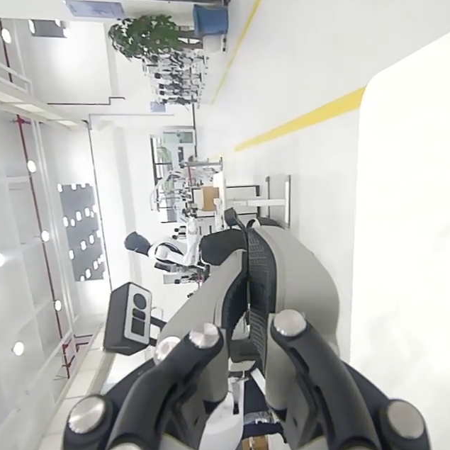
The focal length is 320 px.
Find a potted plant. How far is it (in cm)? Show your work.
Pixel: (151, 36)
Edges: (113, 46), (178, 27)
Apparent size = √((178 − 113)² + (46 − 27)²) = 68 px
True size ≈ 105.7 cm
Depth = focal length × true size ÷ apparent size = 320 × 105.7 ÷ 68 = 497.4 cm
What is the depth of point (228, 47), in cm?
484.6
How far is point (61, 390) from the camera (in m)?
6.209
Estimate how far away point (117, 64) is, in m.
6.458
